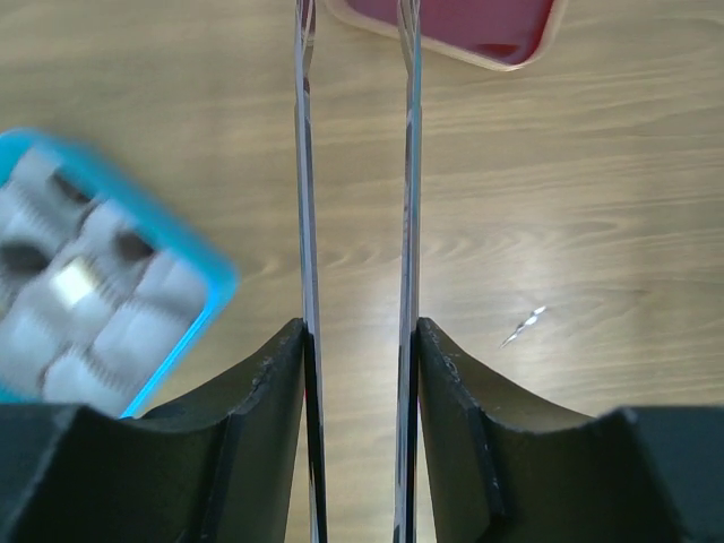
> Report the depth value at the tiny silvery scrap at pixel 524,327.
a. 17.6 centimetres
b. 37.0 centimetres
b
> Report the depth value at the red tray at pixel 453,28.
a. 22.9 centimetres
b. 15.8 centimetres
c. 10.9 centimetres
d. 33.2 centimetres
d
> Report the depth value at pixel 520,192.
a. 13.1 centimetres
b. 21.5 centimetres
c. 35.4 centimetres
c
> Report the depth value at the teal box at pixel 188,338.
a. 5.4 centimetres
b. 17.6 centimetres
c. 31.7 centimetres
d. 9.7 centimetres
c
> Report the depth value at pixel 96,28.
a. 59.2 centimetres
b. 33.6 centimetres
b
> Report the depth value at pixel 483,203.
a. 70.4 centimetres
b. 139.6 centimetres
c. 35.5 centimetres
c
